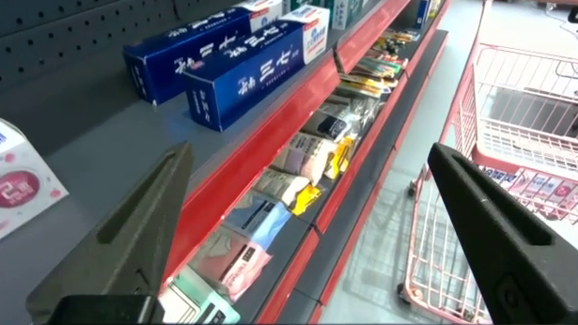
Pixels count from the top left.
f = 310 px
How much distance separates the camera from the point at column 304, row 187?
77.0 centimetres
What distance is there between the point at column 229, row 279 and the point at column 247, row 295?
4.9 centimetres
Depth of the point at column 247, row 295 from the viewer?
59.8 centimetres
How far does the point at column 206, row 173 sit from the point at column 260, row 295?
42.4 centimetres
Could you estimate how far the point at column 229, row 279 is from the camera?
58.6 centimetres
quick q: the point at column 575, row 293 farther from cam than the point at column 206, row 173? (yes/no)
no
